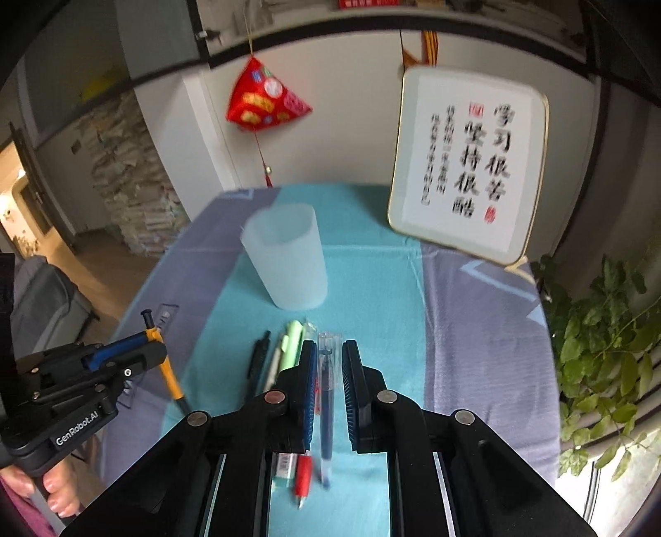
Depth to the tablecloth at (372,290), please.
28.4 cm
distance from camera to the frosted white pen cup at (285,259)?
22.1 cm
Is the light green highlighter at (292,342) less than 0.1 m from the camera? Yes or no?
no
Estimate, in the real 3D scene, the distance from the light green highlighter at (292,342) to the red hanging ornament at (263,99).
49.4 cm
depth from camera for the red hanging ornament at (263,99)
42.7 cm
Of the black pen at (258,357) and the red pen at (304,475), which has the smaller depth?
the red pen
